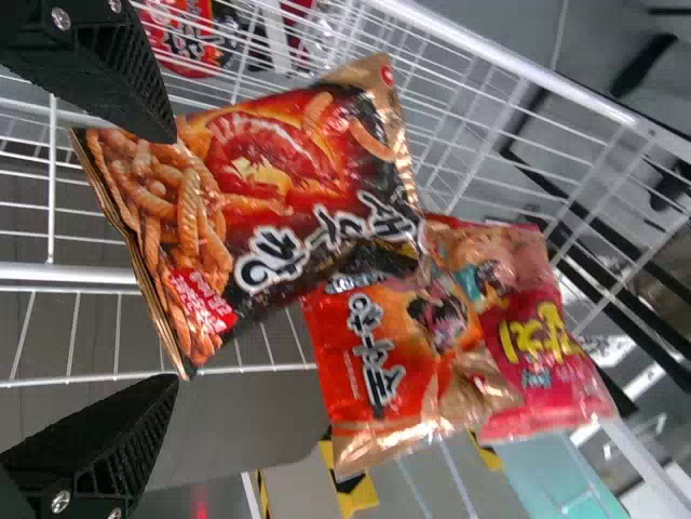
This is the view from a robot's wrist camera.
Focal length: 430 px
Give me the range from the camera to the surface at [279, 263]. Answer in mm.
273 millimetres
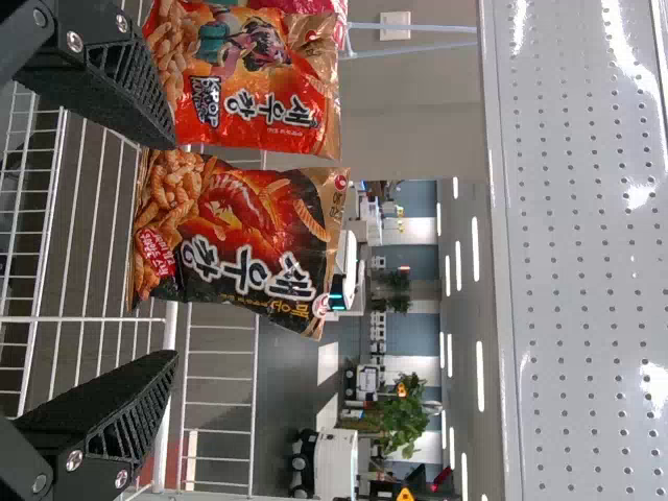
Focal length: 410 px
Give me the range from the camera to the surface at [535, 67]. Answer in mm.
440 millimetres
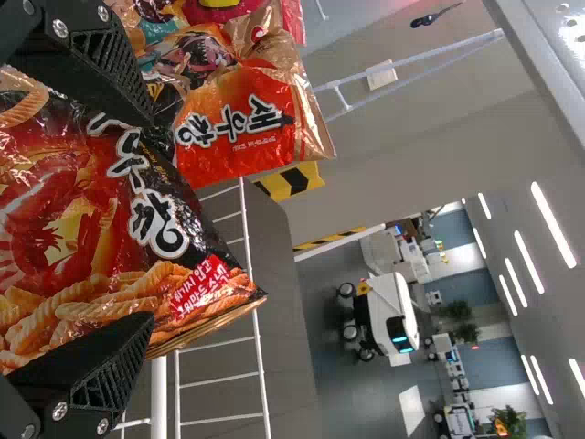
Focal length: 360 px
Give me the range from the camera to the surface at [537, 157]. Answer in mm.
1683 millimetres
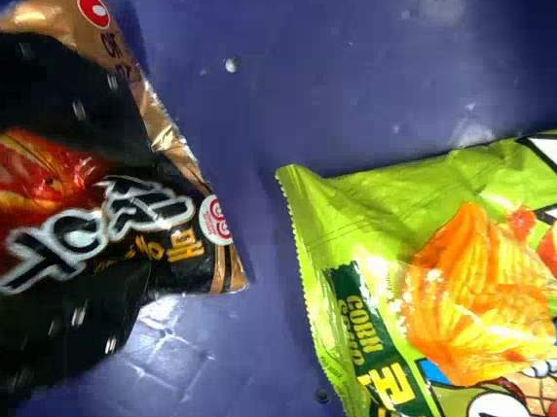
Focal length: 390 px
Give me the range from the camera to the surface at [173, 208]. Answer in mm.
163 millimetres
